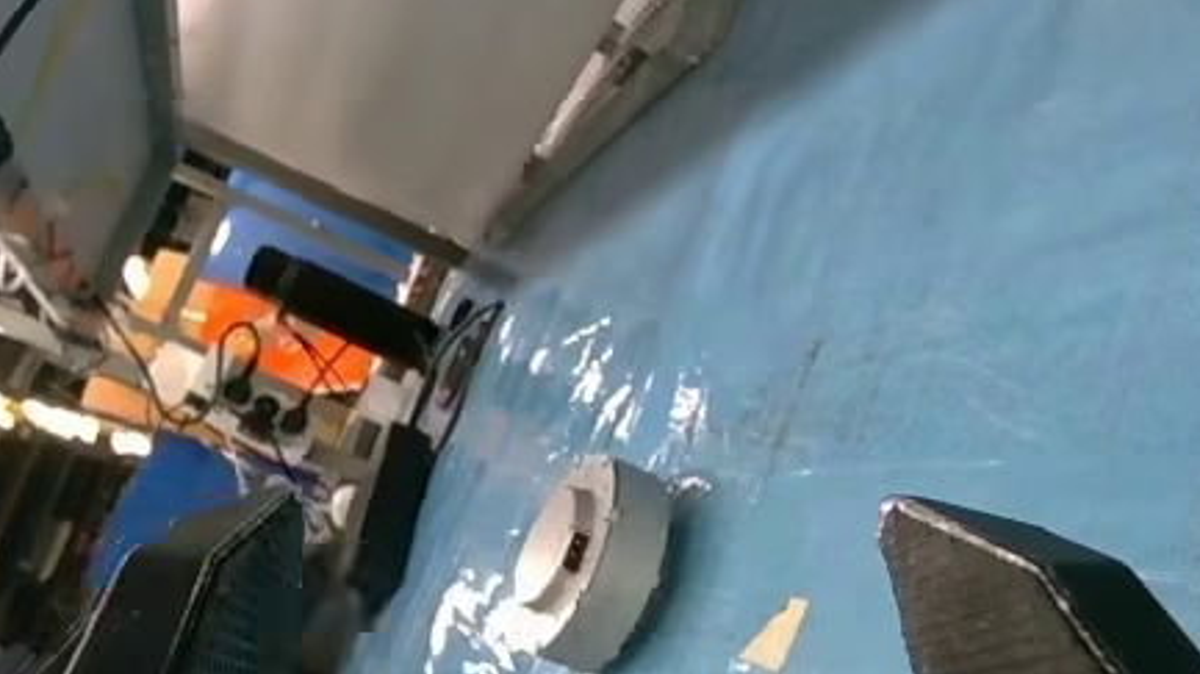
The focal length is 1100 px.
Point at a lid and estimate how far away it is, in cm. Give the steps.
Position in the image: (597, 556)
Endpoints: (555, 662), (628, 465)
Span in pixels = √((628 - 555)² + (662 - 465)²) = 210 px
Physical span ≈ 8.2 cm
Distance = focal length · physical span / span in pixels = 1100 · 8.2 / 210 = 43.0 cm
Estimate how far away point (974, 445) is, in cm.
28.1
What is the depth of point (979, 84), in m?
0.36
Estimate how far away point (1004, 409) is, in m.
0.28
